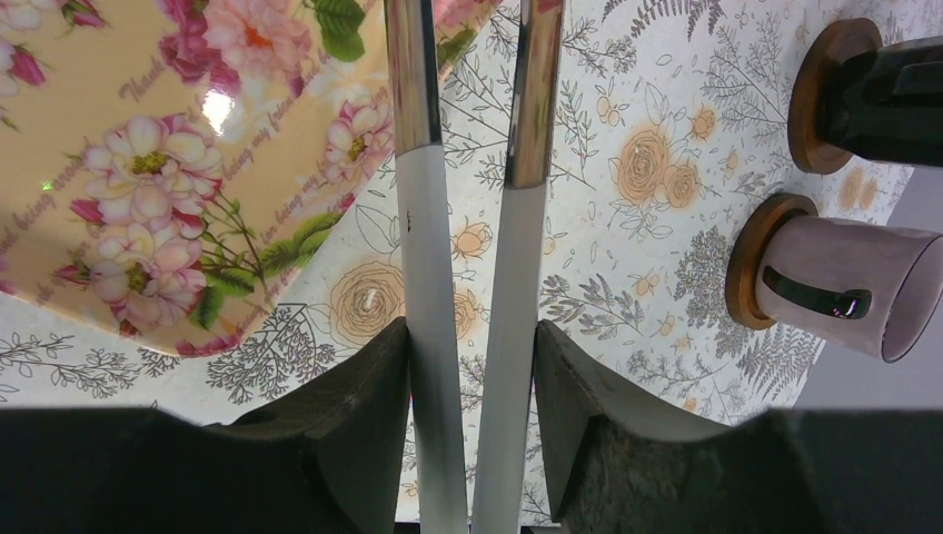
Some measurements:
What distance along the pointing axis separates the jaws from the floral tray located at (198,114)?
(1) 3.4 cm
(2) 15.2 cm
(3) 5.6 cm
(4) 9.2 cm
3
L/R offset to the floral tray from the tips?
(1) left by 8.9 cm
(2) right by 8.9 cm
1
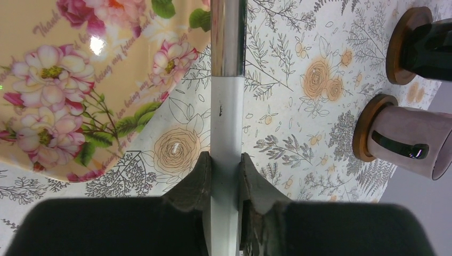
What distance along the pointing axis separates the jaws from the floral rectangular tray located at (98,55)?
(1) 8.2 cm
(2) 3.9 cm
2
L/R offset to the floral rectangular tray from the tips?
(1) right by 7.6 cm
(2) left by 7.6 cm
2
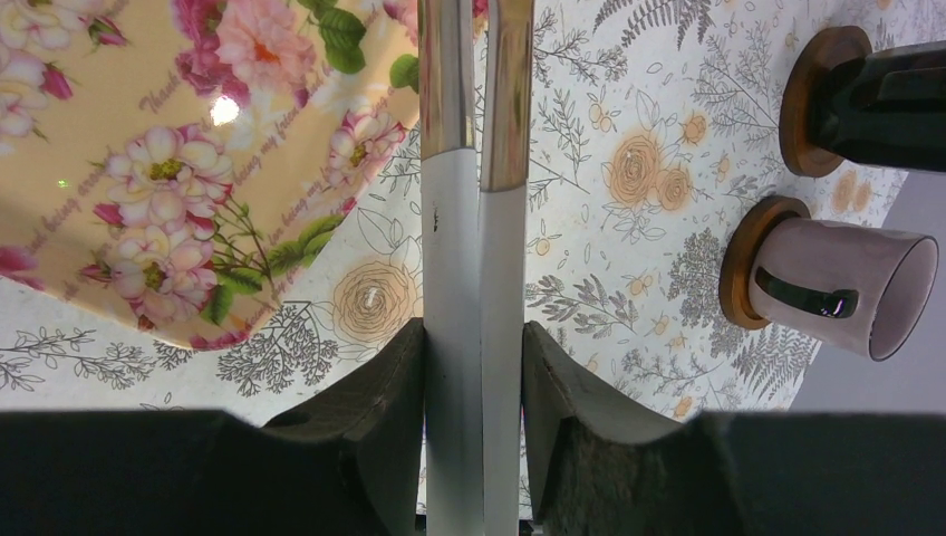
What distance along the pointing axis separates the jaws from the floral tray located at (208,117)?
(1) 6.5 cm
(2) 3.2 cm
(3) 0.8 cm
(4) 1.6 cm
1
L/R offset to the floral tray from the tips?
(1) left by 9.2 cm
(2) right by 9.2 cm
1
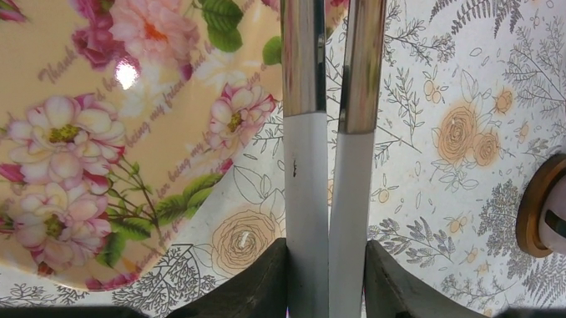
What distance along the pointing axis separates the jaws from the floral tray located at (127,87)?
(1) 2.3 cm
(2) 4.7 cm
2
L/R offset to the floral tray from the tips?
(1) right by 8.0 cm
(2) left by 8.0 cm
2
